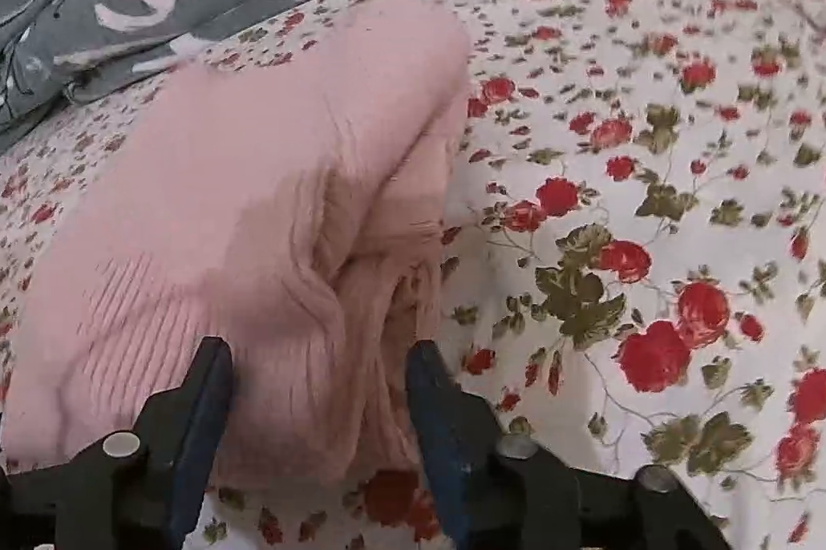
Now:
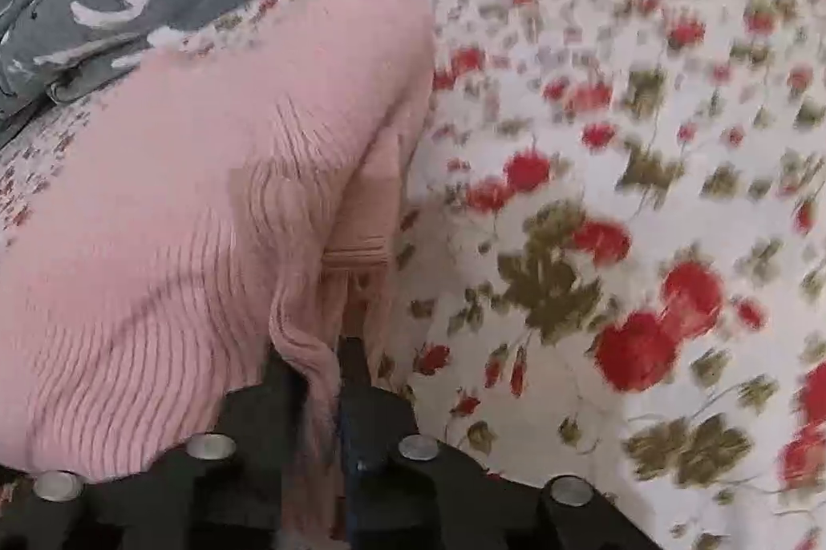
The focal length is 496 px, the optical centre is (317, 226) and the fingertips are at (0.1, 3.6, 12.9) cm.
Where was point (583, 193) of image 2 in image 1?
[608, 219]
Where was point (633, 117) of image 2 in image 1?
[651, 150]
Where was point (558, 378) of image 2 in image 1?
[588, 378]
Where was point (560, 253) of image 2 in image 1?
[590, 271]
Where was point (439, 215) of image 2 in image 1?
[479, 232]
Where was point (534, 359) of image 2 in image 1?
[568, 362]
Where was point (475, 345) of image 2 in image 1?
[518, 348]
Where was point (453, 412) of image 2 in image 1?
[498, 407]
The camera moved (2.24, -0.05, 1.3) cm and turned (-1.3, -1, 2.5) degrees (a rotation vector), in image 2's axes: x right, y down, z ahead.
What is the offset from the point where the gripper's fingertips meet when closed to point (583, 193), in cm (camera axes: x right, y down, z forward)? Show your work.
Same point in image 1: (608, 219)
Lens distortion: too large to triangulate
Estimated depth ≈ 14.4 cm
Right of the camera ≈ 8.6 cm
Down from the camera ≈ -1.1 cm
Offset = (right, down, depth) − fingertips = (8.6, -1.1, 14.4) − (0.1, 3.6, 12.9) = (8.5, -4.7, 1.5) cm
Would closing now pinch that exact spot? no
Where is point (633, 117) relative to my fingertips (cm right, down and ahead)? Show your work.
Same point in image 1: (651, 150)
Lens distortion: too large to triangulate
Estimated depth ≈ 15.6 cm
Right of the camera ≈ 11.9 cm
Down from the camera ≈ -4.1 cm
Offset = (right, down, depth) − fingertips = (11.9, -4.1, 15.6) − (0.1, 3.6, 12.9) = (11.8, -7.7, 2.7) cm
Would closing now pinch that exact spot? no
